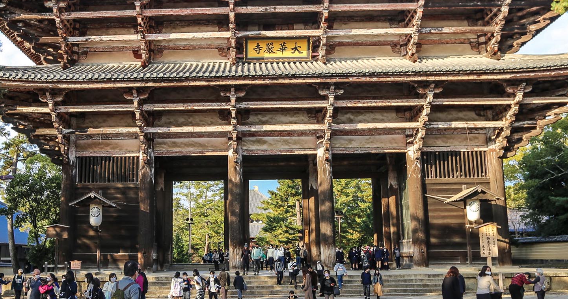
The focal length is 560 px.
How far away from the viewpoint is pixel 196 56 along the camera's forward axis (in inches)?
875

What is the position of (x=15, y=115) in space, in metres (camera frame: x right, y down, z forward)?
(-9.75, -1.23, 20.58)

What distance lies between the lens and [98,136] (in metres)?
21.5

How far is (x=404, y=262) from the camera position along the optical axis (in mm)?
23438

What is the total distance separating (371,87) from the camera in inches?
851

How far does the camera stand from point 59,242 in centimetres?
2101

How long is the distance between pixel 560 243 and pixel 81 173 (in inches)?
1020

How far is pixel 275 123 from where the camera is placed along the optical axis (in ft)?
72.1

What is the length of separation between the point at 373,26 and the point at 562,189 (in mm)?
18260

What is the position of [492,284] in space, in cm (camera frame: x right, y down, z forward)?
(436, 283, 1179)

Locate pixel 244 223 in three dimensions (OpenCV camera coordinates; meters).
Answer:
(-1.74, 3.27, 24.99)

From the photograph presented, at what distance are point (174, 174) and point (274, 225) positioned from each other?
73.5 ft

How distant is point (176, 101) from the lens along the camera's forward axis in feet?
70.4

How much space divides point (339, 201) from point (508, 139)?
79.7 ft

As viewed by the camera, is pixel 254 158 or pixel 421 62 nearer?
pixel 421 62

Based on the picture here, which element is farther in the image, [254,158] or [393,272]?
[254,158]

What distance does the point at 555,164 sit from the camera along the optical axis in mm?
32663

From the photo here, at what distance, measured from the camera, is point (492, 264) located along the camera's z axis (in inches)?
821

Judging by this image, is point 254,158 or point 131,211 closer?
point 131,211

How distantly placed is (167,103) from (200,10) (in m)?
3.68

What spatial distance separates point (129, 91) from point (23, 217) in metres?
21.8
